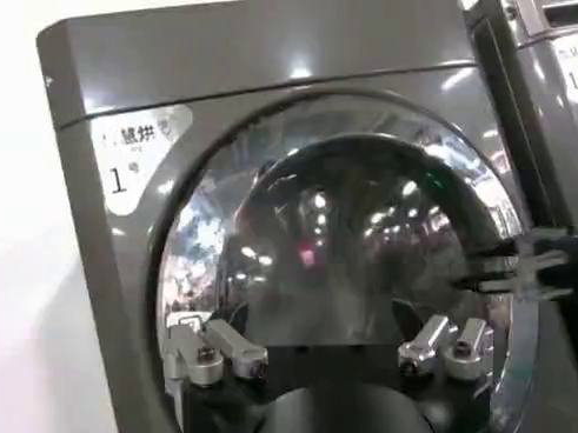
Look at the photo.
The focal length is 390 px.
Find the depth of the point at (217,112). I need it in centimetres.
I'd estimate 36.4 cm.
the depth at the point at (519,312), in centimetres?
Roughly 41.2 cm.
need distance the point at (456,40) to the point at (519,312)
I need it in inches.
I'd say 12.8 in.
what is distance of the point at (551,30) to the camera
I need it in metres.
The point at (551,30) sits about 0.545 m away.
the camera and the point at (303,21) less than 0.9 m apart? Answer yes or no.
yes
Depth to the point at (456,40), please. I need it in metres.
Maybe 0.460 m.
